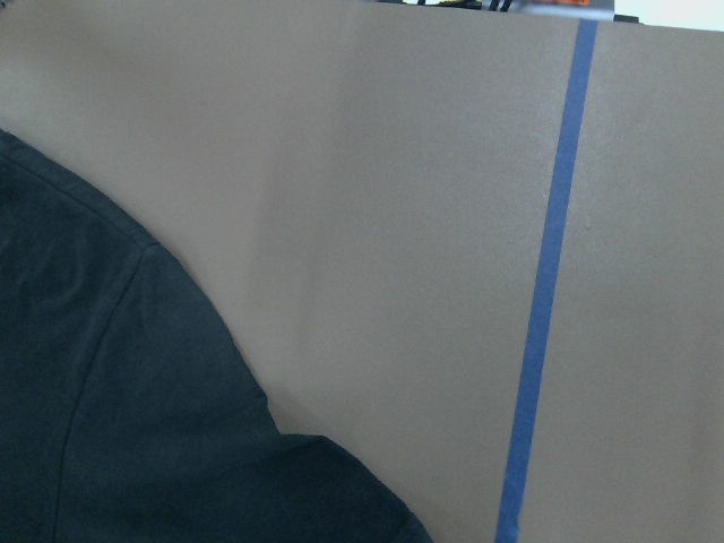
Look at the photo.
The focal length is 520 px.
**am i right that the point at [605, 226] is further from camera than the point at [48, 113]
Return JSON.**
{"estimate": false}

**Guess how far the point at [593, 39] is from the lens. [centimetres] Return JSON.**
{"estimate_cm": 29.1}

**How far are the point at [593, 39] and the point at [572, 208] from each other? [centimetres] Return JSON.**
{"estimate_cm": 10.0}

**Please tell me the depth of the point at [260, 481] as seen from the camera. [centimetres] Return JSON.**
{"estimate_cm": 26.6}

**Between the point at [605, 226] and the point at [420, 268], what's the distance? [centimetres] Return JSON.**
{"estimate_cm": 9.7}

**More than 21 cm between the camera and the point at [420, 268]? Return JSON.**
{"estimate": true}

